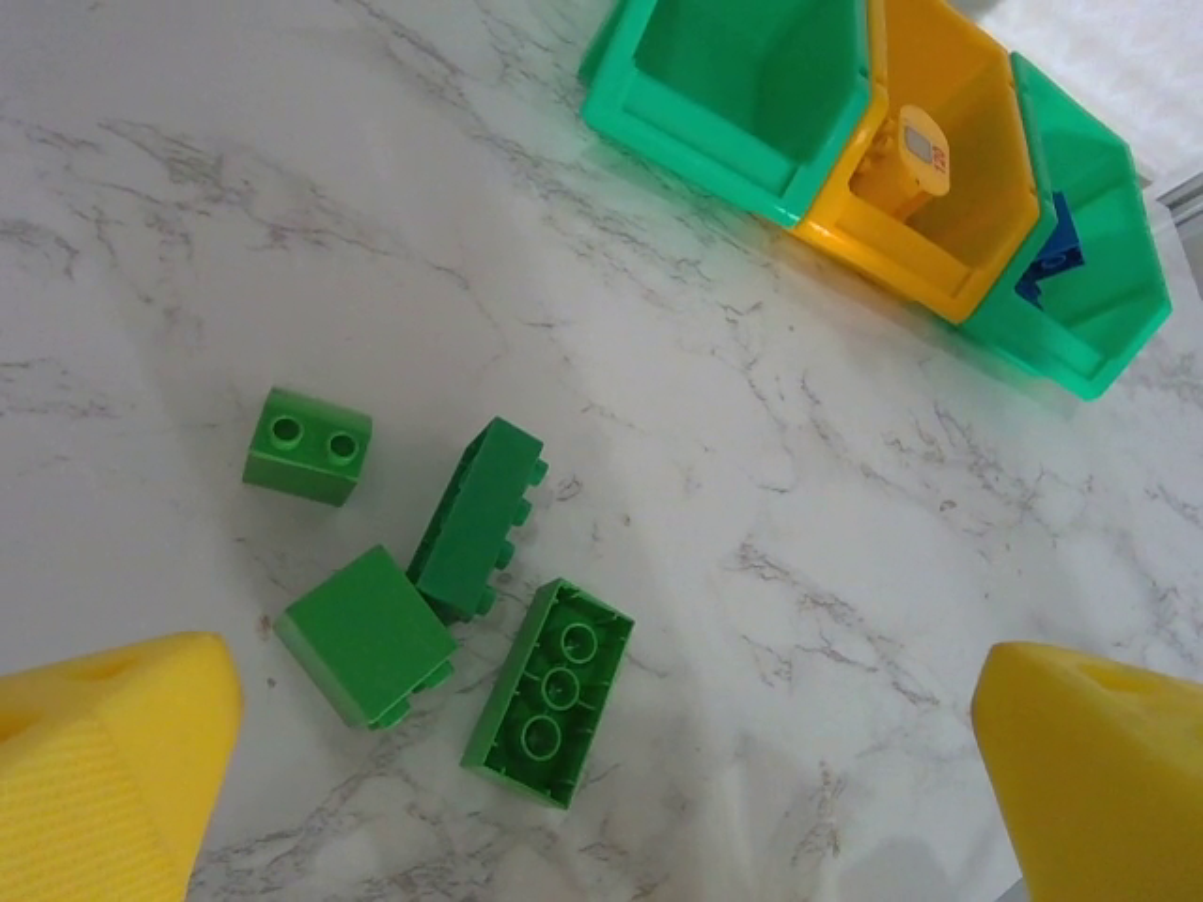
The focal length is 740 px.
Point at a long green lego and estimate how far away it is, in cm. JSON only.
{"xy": [465, 545], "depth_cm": 22.3}
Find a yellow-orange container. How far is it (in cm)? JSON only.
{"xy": [937, 64], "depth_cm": 44.0}
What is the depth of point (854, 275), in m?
0.424
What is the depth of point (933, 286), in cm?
39.4
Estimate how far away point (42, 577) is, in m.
0.196
